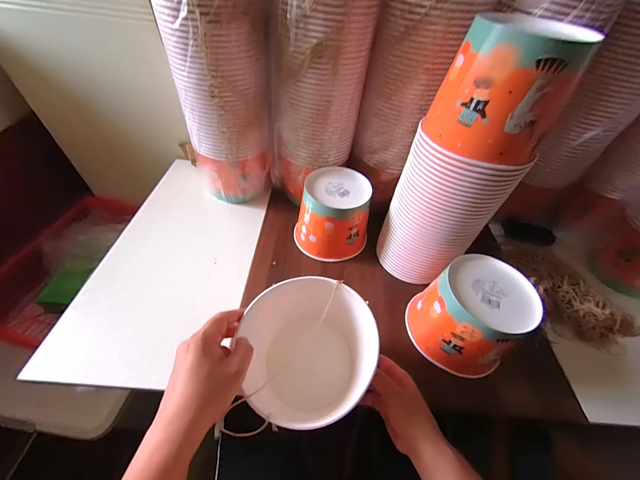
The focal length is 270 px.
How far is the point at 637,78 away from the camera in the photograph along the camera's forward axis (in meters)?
0.440

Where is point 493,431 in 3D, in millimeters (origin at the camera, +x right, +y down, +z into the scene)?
(405, 446, 637)

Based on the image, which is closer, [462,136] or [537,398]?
[462,136]

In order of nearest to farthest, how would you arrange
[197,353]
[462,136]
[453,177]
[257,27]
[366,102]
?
[197,353]
[462,136]
[453,177]
[257,27]
[366,102]

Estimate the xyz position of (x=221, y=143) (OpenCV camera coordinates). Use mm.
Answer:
(-190, -187, 530)

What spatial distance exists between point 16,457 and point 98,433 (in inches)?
17.42

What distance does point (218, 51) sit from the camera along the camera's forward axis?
0.424m

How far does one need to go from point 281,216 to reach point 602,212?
68.1cm

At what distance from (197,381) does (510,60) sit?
43.9 centimetres

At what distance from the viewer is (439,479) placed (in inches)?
11.62

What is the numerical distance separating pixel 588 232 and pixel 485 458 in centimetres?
56.6

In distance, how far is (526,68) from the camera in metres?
0.281

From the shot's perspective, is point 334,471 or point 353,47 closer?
point 353,47

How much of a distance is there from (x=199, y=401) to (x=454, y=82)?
443mm

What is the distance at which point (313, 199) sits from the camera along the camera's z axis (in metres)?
0.502

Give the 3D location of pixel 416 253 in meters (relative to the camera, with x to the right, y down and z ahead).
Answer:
(0.179, 0.025, 0.508)

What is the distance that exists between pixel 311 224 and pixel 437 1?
14.98 inches

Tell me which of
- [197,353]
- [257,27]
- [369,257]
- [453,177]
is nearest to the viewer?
[197,353]

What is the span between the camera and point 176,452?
226 mm

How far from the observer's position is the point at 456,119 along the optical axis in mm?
343

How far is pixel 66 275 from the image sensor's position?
76.5 centimetres

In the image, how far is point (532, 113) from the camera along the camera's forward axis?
307mm

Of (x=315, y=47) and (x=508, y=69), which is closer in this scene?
(x=508, y=69)
